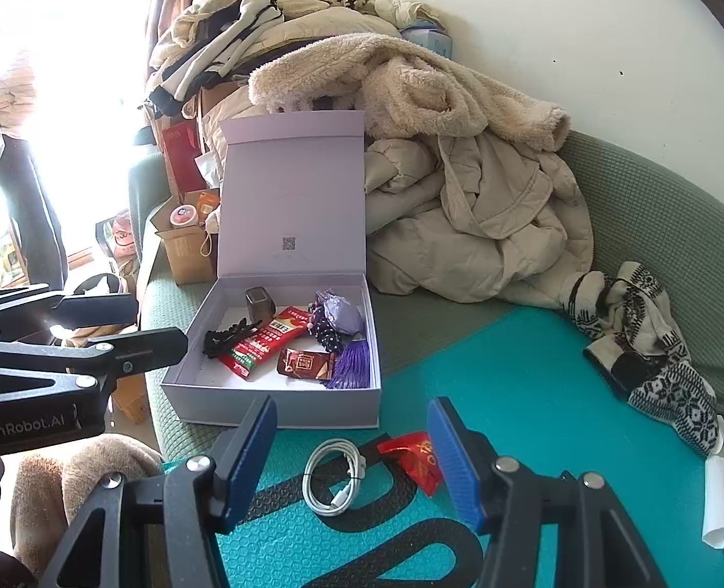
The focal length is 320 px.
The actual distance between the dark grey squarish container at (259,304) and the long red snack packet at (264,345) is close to 6.4 cm.
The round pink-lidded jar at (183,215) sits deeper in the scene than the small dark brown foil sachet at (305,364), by 14.7 cm.
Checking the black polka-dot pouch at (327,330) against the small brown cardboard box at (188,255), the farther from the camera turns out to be the small brown cardboard box.
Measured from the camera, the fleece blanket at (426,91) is 40.1 cm away.
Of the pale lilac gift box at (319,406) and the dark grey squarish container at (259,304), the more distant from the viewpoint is the dark grey squarish container.
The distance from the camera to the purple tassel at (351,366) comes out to 35.7 cm.
